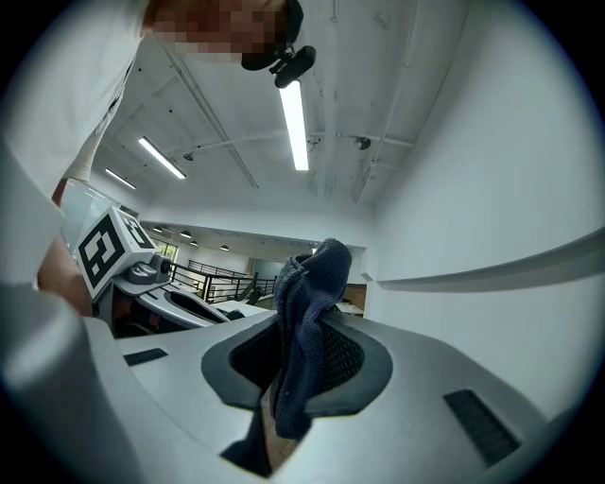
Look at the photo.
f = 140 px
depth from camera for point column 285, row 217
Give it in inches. 128.1
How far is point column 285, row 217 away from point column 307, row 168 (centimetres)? 144.4
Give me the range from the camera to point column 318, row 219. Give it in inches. 124.0
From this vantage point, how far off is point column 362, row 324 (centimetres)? 7.5
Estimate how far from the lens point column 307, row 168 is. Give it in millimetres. 1997
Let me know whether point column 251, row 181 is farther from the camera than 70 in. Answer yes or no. yes
